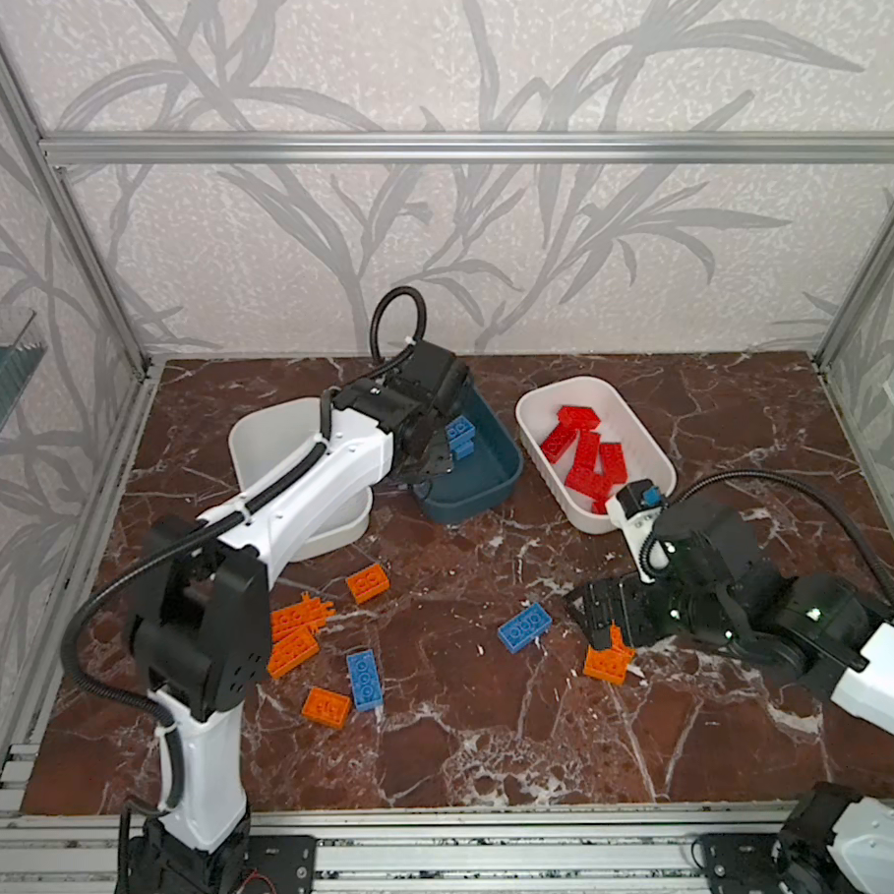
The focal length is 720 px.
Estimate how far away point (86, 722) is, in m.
0.856
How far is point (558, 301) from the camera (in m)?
1.193
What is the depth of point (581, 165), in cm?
101.0
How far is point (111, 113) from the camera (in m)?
0.938
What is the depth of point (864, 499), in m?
1.062
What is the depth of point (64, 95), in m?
0.920
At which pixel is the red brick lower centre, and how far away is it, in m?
(583, 477), 1.057 m
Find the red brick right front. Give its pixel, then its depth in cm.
(559, 441), 108.7 cm
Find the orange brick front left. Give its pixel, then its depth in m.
(326, 706), 0.850 m
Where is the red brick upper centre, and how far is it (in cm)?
(569, 420), 109.6 cm
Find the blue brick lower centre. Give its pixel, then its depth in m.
(516, 632), 0.908 m
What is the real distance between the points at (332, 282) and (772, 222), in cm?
67.7
